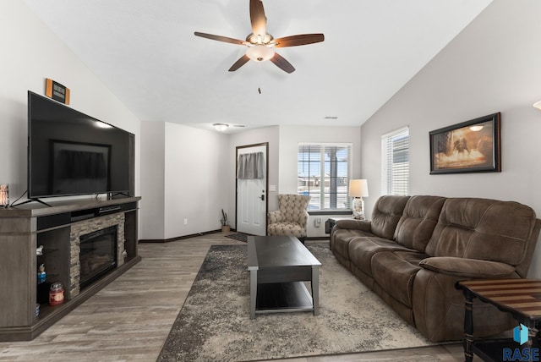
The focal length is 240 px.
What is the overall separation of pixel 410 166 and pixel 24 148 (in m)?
4.73

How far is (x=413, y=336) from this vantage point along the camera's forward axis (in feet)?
6.38

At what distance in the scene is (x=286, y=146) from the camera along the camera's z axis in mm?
5105

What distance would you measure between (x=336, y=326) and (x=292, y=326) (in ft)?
1.27

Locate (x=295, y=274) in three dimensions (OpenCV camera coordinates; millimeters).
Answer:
(235, 880, 2275)

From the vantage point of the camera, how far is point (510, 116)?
7.42ft

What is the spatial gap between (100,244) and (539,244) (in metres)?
4.44

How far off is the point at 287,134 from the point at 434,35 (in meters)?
2.84

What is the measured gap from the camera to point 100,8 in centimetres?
238

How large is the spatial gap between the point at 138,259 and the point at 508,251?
4292 mm

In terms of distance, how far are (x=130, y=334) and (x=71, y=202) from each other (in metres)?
1.61

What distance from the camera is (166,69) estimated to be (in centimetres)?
331

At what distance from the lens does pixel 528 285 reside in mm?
1583

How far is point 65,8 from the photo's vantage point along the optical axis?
2379 millimetres

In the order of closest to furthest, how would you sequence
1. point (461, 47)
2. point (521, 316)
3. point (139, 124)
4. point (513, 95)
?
point (521, 316)
point (513, 95)
point (461, 47)
point (139, 124)

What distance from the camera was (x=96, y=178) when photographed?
2852 mm

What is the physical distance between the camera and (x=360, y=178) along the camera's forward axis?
516 cm

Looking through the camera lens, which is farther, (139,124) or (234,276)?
(139,124)

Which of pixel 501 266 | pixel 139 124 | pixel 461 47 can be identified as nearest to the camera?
pixel 501 266

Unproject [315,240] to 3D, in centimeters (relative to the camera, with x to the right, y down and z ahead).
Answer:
(94, 124, 505)

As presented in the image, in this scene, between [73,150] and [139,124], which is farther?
[139,124]

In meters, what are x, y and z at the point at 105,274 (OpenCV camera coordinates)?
(-2.02, 1.14, 2.95)

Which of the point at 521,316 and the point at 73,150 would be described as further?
the point at 73,150
